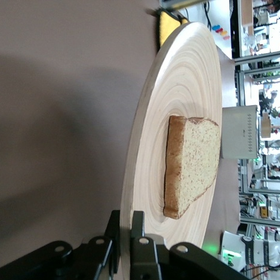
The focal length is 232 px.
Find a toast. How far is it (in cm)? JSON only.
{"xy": [190, 164], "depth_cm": 28.0}
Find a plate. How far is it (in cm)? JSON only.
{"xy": [181, 89], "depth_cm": 26.3}
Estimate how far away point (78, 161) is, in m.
0.318
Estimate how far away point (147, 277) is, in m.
0.085
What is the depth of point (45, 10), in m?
0.275
